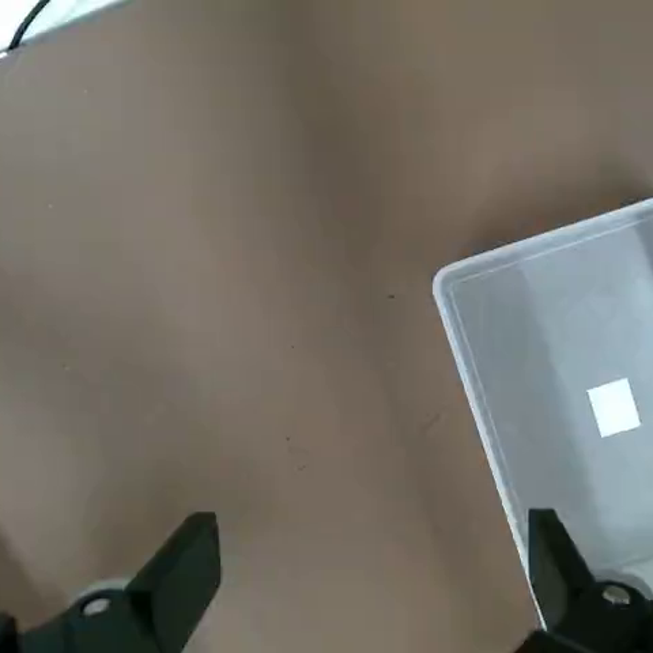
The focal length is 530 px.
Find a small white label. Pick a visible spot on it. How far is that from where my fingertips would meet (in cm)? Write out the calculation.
Where the fingertips would meet: pixel (378, 513), depth ≈ 15.6 cm
Small white label: pixel (612, 402), depth ≈ 45.6 cm
Ahead = object depth - fingertip depth = 45.6 - 15.6 = 30.0 cm
Right of the fingertips ≈ 18.7 cm
Down from the fingertips ≈ 0.9 cm
Total distance = √(ahead² + right² + down²) = √(30.0² + 18.7² + 0.9²) = 35.4 cm
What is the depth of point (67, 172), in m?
0.443
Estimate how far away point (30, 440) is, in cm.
46.9
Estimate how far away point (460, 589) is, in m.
0.480
